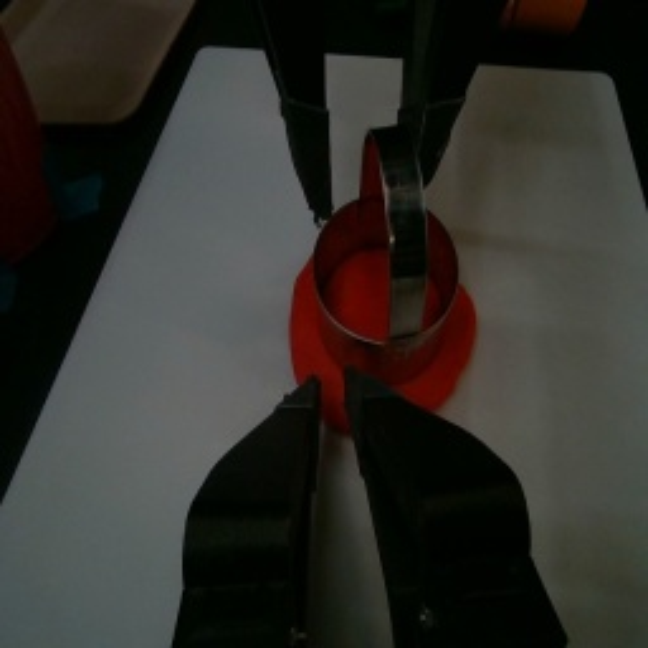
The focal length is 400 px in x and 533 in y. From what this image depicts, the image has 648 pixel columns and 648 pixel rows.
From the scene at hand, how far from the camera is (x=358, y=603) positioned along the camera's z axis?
0.126 m

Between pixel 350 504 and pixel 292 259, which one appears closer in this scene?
pixel 350 504

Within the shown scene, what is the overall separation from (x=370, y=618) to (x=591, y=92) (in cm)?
23.4

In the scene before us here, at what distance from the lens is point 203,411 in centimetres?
15.8

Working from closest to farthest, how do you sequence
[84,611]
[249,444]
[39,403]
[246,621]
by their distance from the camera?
1. [246,621]
2. [249,444]
3. [84,611]
4. [39,403]

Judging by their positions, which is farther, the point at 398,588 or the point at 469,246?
the point at 469,246

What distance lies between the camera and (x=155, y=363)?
0.552ft

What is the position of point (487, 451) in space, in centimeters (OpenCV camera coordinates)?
(3.4, 2.0, 8.3)

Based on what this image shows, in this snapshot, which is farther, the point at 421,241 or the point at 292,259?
the point at 292,259

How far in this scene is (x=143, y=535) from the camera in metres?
0.140

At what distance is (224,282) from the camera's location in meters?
0.183

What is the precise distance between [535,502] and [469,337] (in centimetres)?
4.8

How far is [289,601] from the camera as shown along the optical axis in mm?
69

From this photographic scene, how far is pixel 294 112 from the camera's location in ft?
0.398

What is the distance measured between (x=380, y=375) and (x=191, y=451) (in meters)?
0.076

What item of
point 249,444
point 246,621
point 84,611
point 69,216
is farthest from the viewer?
point 69,216

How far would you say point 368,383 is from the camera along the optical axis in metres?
0.128

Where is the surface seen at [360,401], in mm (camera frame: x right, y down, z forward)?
(11, 17, 119)

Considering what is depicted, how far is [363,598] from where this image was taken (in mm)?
127

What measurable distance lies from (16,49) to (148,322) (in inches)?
8.82

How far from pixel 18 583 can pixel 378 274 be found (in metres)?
0.153

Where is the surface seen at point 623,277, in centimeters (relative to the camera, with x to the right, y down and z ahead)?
(13.0, -1.5, 16.9)

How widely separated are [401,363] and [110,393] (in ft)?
0.394
